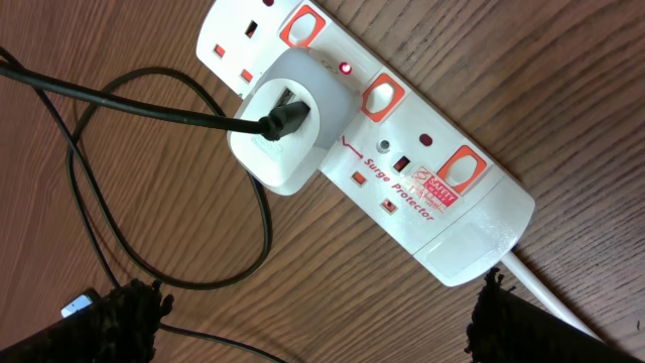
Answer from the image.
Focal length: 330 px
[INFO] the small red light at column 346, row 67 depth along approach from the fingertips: 10 centimeters.
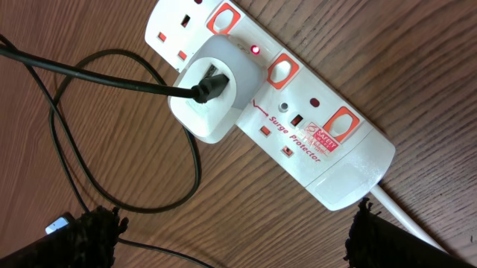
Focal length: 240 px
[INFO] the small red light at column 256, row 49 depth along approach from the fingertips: 10 centimeters.
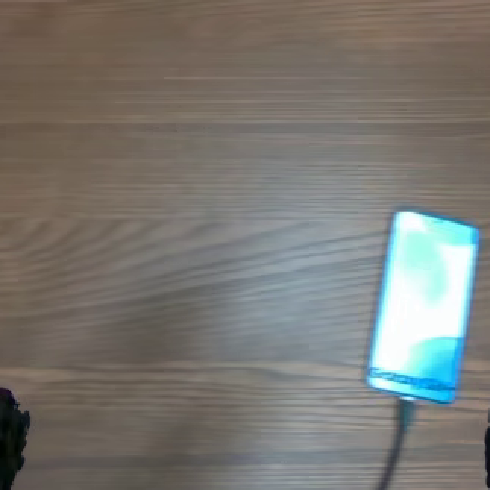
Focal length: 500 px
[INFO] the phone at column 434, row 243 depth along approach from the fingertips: 32 centimeters.
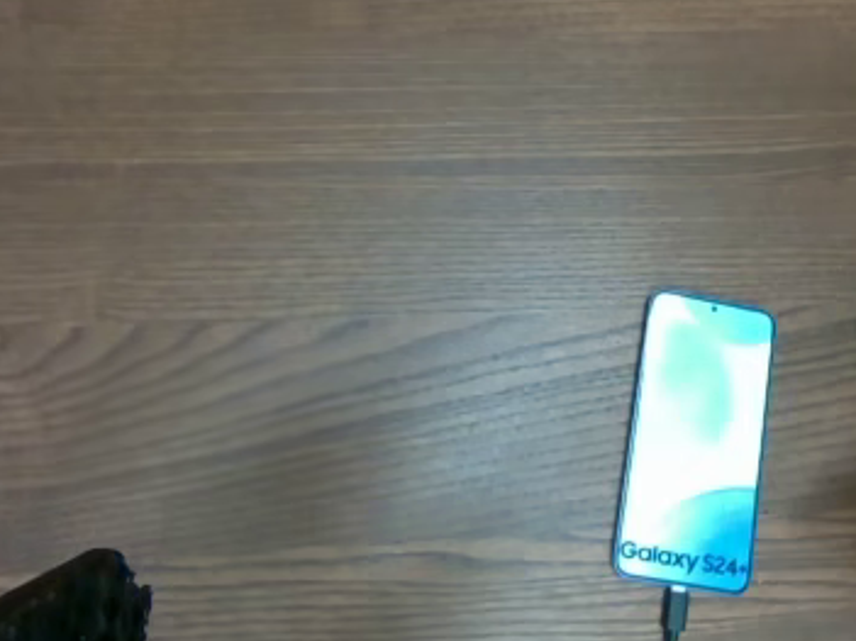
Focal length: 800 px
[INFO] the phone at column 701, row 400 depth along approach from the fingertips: 30 centimeters.
